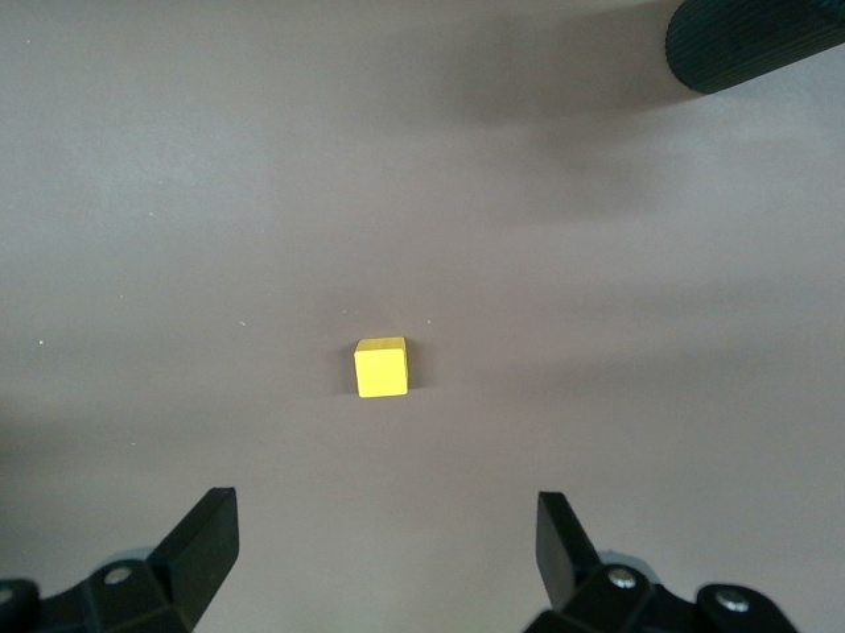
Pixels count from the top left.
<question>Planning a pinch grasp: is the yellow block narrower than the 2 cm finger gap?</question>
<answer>No</answer>
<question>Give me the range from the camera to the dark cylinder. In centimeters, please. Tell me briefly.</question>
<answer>Roughly 40.7 cm from the viewpoint.</answer>
